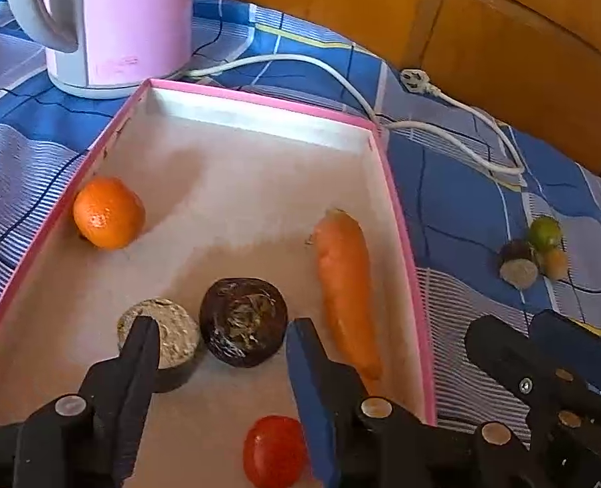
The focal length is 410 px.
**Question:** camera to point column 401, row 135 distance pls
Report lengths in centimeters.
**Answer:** About 34.6 cm.

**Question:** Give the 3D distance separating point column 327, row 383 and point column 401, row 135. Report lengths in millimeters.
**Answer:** About 297 mm.

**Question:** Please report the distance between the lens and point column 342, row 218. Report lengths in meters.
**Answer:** About 0.228 m.

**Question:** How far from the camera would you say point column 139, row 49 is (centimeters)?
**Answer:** About 28.4 cm.

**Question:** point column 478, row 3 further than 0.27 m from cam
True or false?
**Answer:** True.

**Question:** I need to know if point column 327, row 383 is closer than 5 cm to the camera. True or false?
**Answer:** False.

